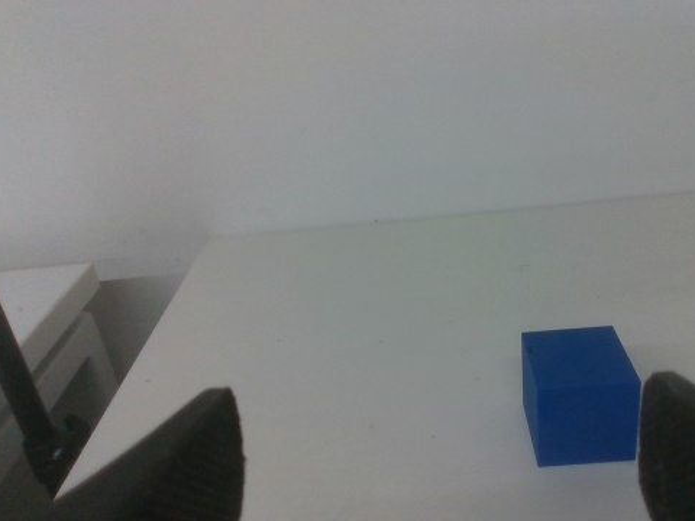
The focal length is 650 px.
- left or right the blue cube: Right
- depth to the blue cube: 13 inches
